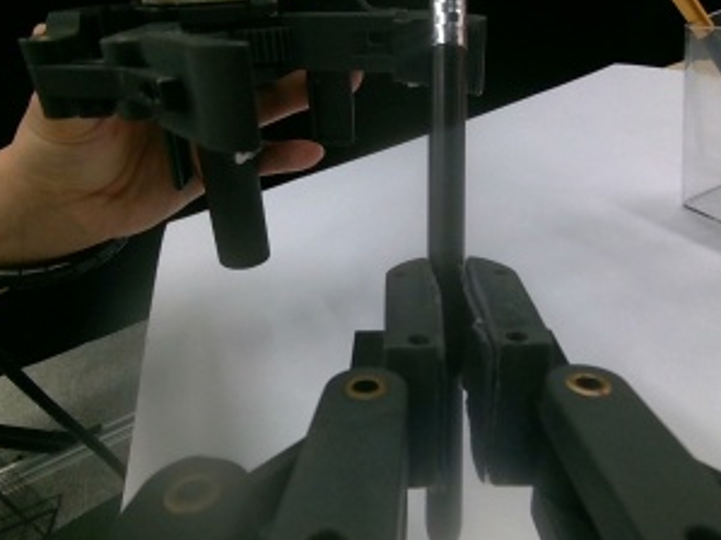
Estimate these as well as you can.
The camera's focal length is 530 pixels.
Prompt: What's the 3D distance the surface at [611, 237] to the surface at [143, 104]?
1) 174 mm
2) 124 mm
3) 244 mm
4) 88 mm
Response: 3) 244 mm

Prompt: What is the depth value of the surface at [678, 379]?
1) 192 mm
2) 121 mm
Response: 1) 192 mm

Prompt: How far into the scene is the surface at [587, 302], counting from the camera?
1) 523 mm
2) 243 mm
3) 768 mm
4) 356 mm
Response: 2) 243 mm

